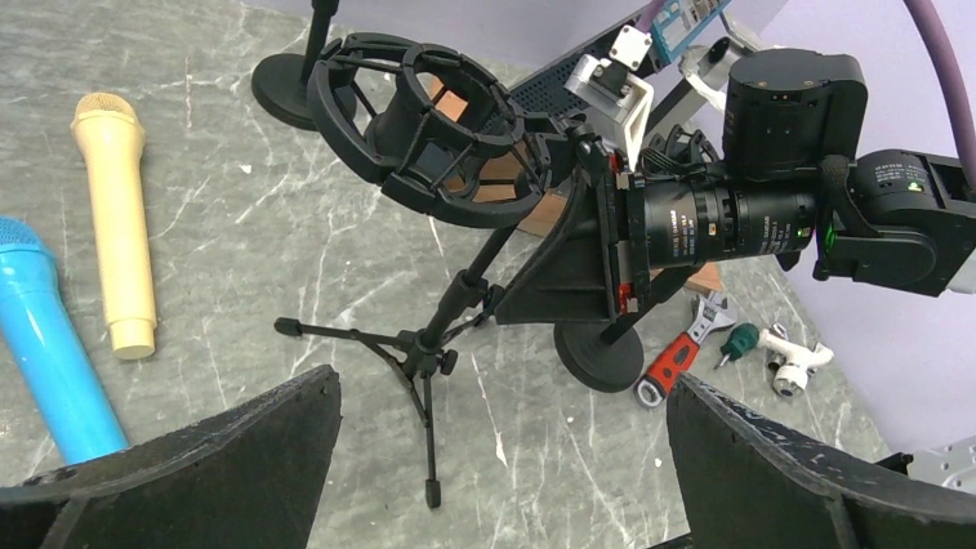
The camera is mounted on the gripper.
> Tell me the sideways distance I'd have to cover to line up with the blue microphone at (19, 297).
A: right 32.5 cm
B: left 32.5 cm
B
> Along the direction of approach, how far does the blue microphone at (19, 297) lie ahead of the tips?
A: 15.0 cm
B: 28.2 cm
A
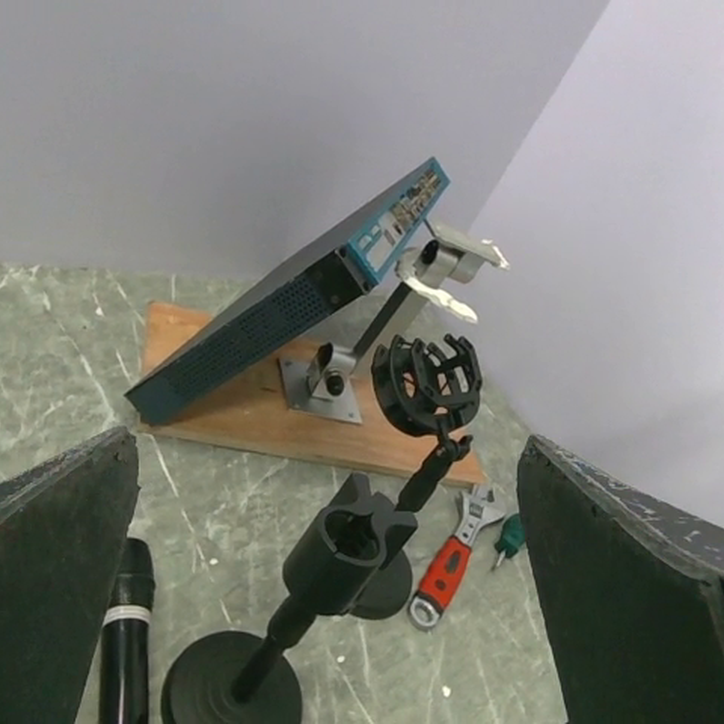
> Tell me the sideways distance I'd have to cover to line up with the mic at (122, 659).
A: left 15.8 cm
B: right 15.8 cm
A
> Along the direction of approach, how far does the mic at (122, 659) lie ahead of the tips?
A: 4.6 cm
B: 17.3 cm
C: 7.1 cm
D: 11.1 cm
A
